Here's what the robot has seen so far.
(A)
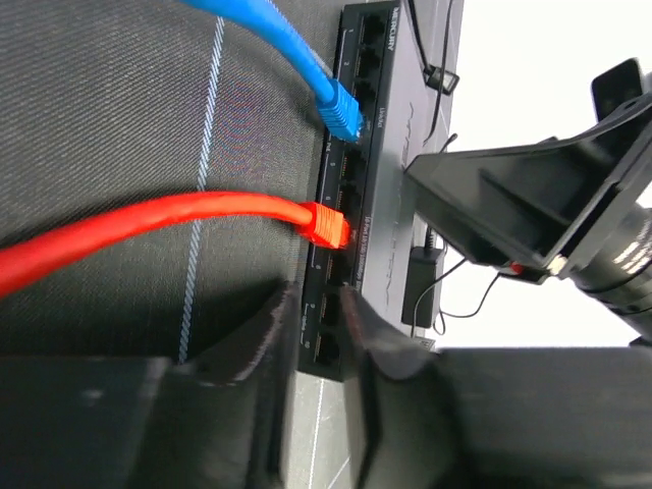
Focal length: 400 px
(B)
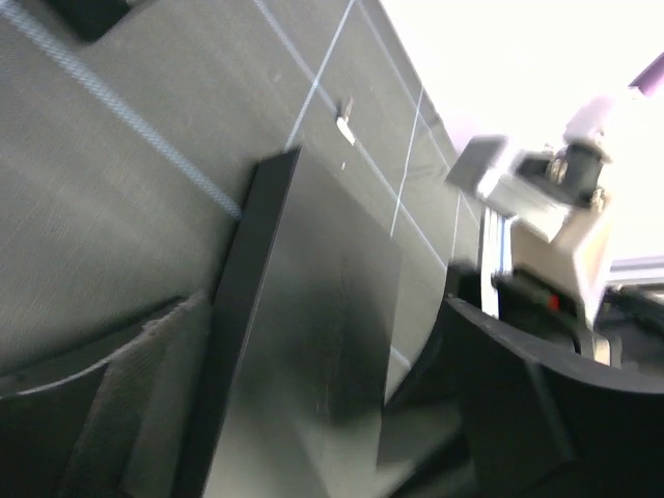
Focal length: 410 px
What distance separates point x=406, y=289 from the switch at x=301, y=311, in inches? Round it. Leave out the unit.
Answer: 6
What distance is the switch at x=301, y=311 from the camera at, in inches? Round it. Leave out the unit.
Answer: 6
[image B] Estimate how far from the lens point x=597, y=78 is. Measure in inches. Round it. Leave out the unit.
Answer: 16
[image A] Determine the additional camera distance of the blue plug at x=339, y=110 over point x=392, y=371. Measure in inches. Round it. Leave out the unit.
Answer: 3
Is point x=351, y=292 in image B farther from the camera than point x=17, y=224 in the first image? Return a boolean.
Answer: true
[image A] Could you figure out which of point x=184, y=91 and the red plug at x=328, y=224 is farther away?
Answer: red plug at x=328, y=224
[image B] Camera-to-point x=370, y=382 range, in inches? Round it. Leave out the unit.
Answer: 8
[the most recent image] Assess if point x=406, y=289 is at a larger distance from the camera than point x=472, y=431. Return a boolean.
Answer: true
